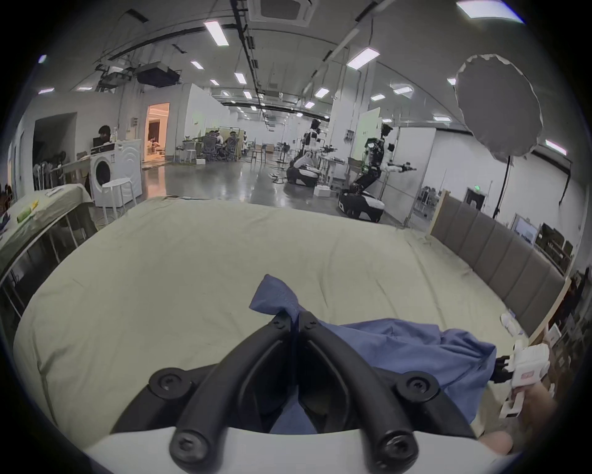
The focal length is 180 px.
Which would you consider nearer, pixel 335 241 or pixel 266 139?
pixel 335 241

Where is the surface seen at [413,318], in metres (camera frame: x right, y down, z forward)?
(0.317, 0.219, 0.374)

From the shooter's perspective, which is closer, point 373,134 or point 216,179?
point 373,134

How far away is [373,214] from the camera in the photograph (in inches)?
98.12

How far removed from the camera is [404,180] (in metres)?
2.62

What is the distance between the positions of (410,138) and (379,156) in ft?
3.42

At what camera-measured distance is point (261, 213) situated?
0.80m

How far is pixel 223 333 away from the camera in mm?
272

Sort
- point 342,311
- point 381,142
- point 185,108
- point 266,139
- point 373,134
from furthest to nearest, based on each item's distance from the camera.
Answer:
point 266,139
point 185,108
point 373,134
point 381,142
point 342,311

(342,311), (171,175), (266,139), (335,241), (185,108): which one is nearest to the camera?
(342,311)

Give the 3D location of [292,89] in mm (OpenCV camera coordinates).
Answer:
(-175, -6454, 5876)

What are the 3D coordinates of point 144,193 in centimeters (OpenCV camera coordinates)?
(-253.7, -74.6, 215.5)

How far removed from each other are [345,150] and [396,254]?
5.72 metres

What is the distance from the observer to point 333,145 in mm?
5376

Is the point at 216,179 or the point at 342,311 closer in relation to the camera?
the point at 342,311

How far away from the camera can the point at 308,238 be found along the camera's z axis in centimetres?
67.0

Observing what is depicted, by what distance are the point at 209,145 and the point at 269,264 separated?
6.68 metres

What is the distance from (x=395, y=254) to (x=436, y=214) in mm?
808

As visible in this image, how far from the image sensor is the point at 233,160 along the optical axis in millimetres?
6122

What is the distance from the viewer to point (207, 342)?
0.809ft

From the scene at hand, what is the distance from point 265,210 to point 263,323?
24.80 inches

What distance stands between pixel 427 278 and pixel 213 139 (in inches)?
273.95

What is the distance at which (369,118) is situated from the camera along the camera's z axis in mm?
3081
